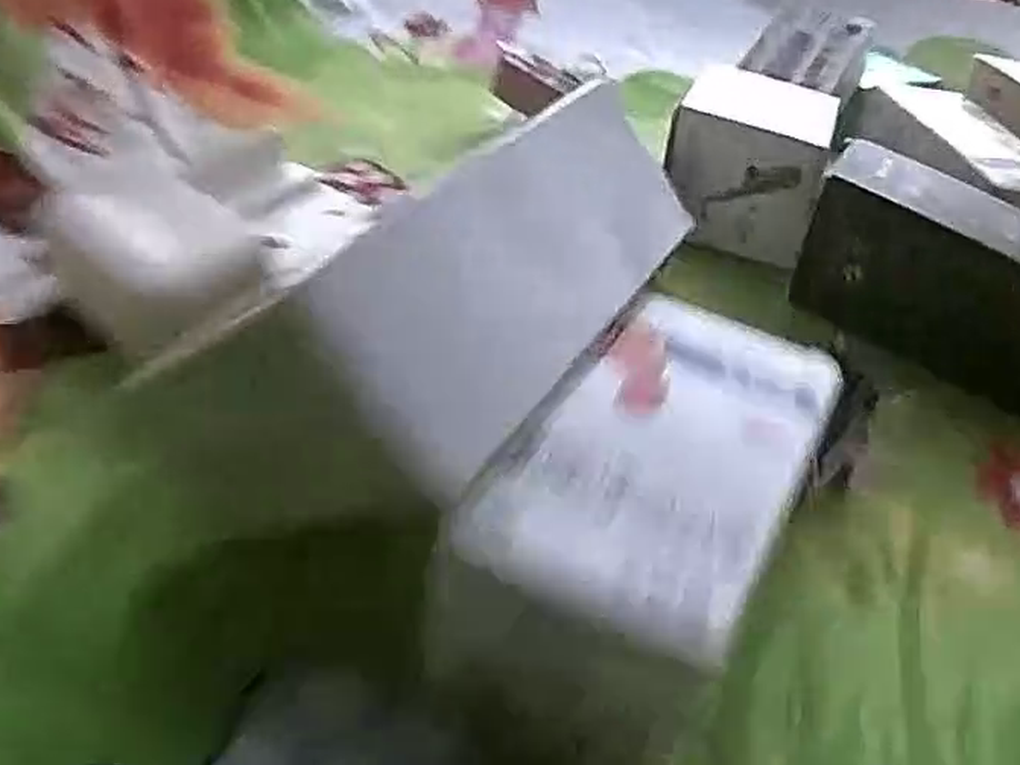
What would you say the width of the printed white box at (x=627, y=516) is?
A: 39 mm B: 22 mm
A: 39 mm
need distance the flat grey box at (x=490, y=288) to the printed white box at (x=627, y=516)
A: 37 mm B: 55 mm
A: 37 mm
